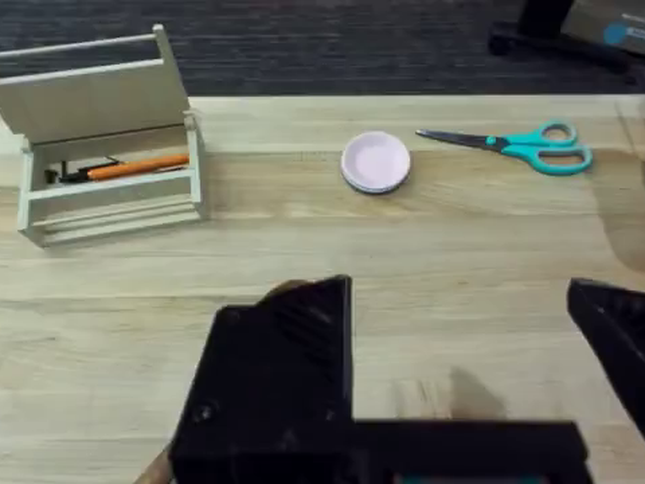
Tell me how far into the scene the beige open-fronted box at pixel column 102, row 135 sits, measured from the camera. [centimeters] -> The beige open-fronted box at pixel column 102, row 135 sits about 57.1 centimeters away.
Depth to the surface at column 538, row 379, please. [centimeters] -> Maybe 46.9 centimeters.
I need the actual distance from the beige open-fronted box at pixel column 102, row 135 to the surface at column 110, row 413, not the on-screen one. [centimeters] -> About 30.2 centimeters apart.
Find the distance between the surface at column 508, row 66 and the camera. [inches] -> Estimated at 71.6 inches.
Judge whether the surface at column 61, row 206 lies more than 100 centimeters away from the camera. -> no
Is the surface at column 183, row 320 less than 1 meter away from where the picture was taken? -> yes
